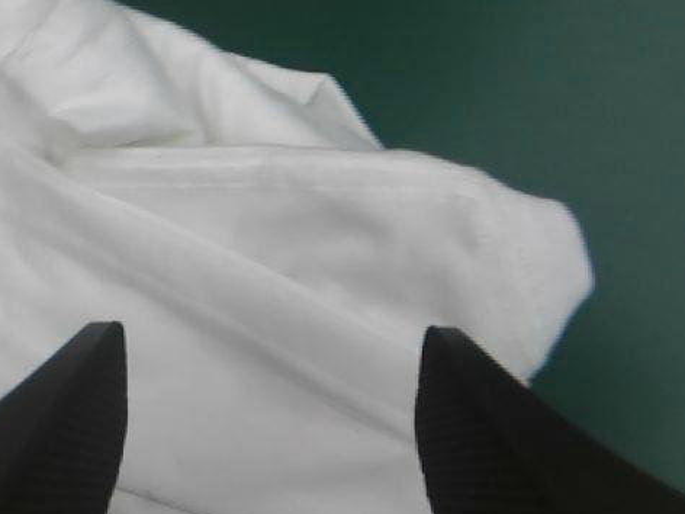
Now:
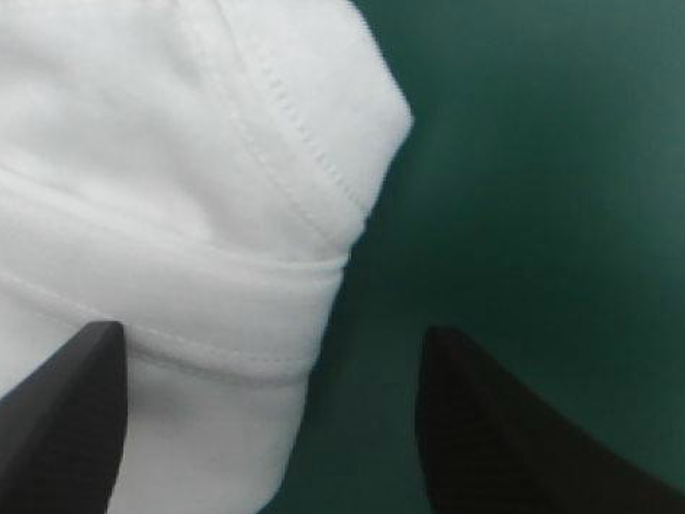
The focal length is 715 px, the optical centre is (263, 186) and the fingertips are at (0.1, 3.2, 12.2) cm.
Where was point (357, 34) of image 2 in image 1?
[572, 231]
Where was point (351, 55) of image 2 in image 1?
[567, 244]
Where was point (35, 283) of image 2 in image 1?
[330, 374]
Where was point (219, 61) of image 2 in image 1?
[492, 240]
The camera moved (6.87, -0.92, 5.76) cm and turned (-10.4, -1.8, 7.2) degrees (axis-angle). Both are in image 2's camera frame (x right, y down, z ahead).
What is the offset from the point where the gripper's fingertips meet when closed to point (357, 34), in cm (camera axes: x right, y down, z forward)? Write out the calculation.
Same point in image 1: (572, 231)
Lens distortion: small
Without the rotation = (572, 231) rotated by (10.4, 1.8, -7.2) degrees = (597, 59)
Parallax in x = 597 - 357 = 240 px
Pixels from centre = 597 - 263 = 334 px
Depth = (focal length * move right - pixels from centre * move ahead) / parallax = (715 * 6.87 - 334 * 5.76) / 240 = (4912.05 - 1923.84) / 240 = 2988.21 / 240 = 12.5 cm
Right of the camera = (x - centre x) * depth / focal length = (357 - 263) * 12.5 / 715 = 1.6 cm
Down from the camera = (y - centre y) * depth / focal length = (34 - 186) * 12.5 / 715 = -2.7 cm
Offset = (right, down, depth) - fingertips = (1.6, -2.7, 12.5) - (0.1, 3.2, 12.2) = (1.5, -5.9, 0.3) cm
Between the fingers? no
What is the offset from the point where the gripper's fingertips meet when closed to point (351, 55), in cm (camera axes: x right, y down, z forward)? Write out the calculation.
Same point in image 1: (567, 244)
Lens distortion: small
Without the rotation = (567, 244) rotated by (10.4, 1.8, -7.2) degrees = (593, 73)
Parallax in x = 593 - 351 = 242 px
Pixels from centre = 593 - 263 = 330 px
Depth = (focal length * move right - pixels from centre * move ahead) / parallax = (715 * 6.87 - 330 * 5.76) / 242 = (4912.05 - 1900.8) / 242 = 3011.25 / 242 = 12.4 cm
Right of the camera = (x - centre x) * depth / focal length = (351 - 263) * 12.4 / 715 = 1.5 cm
Down from the camera = (y - centre y) * depth / focal length = (55 - 186) * 12.4 / 715 = -2.3 cm
Offset = (right, down, depth) - fingertips = (1.5, -2.3, 12.4) - (0.1, 3.2, 12.2) = (1.4, -5.5, 0.2) cm
Between the fingers? no
